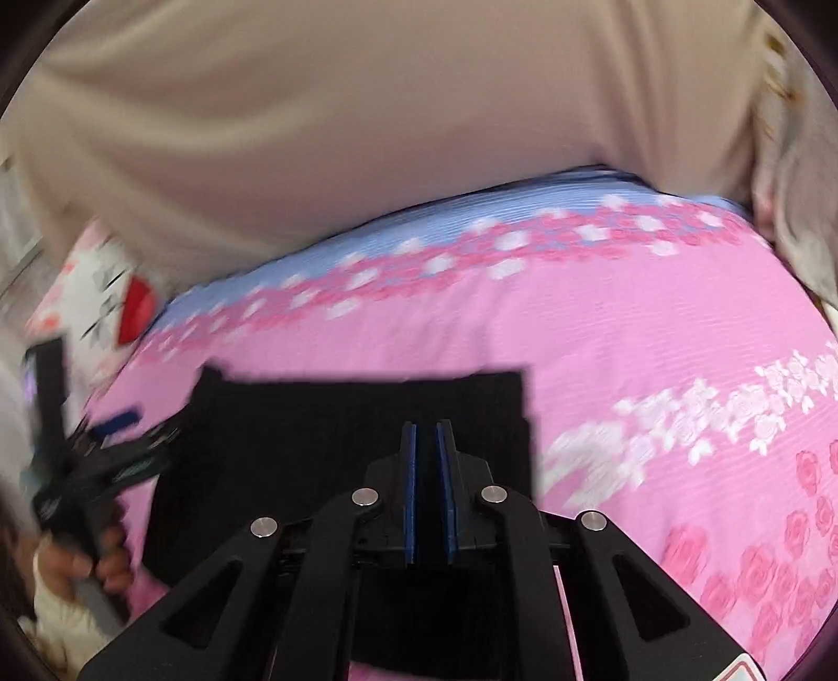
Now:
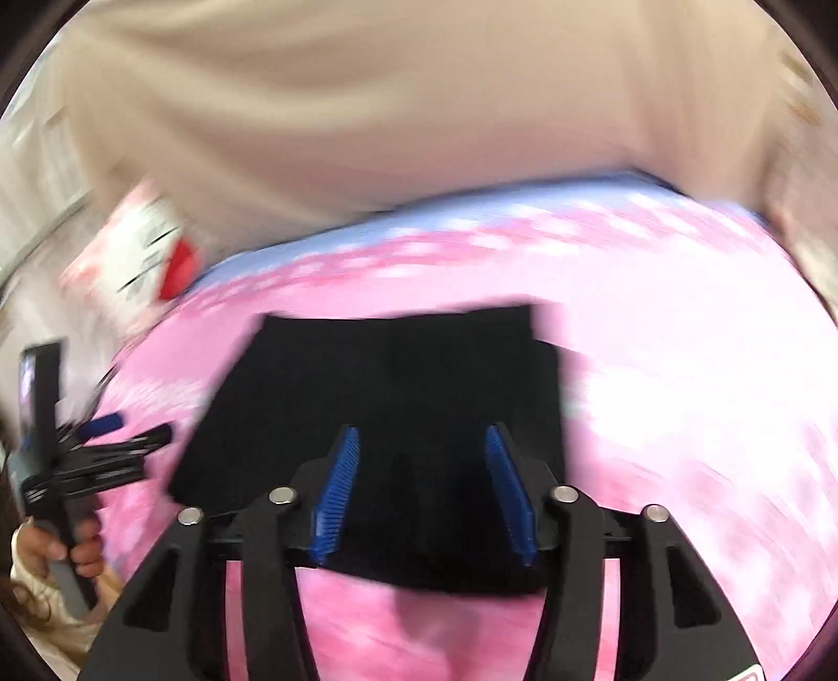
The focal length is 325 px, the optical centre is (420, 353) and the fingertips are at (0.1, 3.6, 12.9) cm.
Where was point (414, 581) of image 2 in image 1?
[383, 662]
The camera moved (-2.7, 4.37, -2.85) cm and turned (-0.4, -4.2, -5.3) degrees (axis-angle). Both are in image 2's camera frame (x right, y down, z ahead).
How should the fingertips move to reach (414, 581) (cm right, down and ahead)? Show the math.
Match in image 1: (383, 662)
Lens distortion: too large to triangulate
Depth ≈ 15.0 cm
Right of the camera ≈ -0.3 cm
Down from the camera ≈ 12.9 cm
Offset = (right, down, depth) − fingertips = (-0.3, 12.9, 15.0) − (0.1, 3.6, 12.9) = (-0.4, 9.3, 2.1) cm
Between the fingers? no
